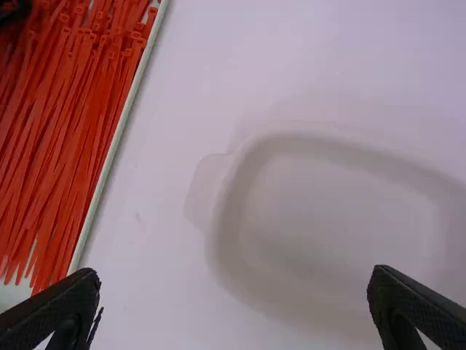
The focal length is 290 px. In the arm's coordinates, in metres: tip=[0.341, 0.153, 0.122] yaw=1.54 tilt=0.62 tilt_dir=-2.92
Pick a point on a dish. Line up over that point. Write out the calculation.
Dish: pixel (335, 211)
Going straight down, the gripper lands at: (267, 245)
Error right in the image: about 0.057 m
Error up in the image: about 0.028 m
Image right, in the arm's axes = (cos(yaw), sin(yaw)) = (cos(1.54), sin(1.54)) = (0.031, 1.000)
Image up, in the arm's axes = (-sin(yaw), cos(yaw)) = (-1.000, 0.031)
Move = error right * image right + error up * image up = 0.057 * (0.031, 1.000) + 0.028 * (-1.000, 0.031) = (-0.026, 0.058) m
Goal = tip + move = (0.341, 0.153) + (-0.026, 0.058) = (0.315, 0.211) m
Length of the move = sqrt((-0.026)^2 + 0.058^2) = 0.064 m
Already lined up (within 0.02 m)? 0.064 >= 0.02, so no
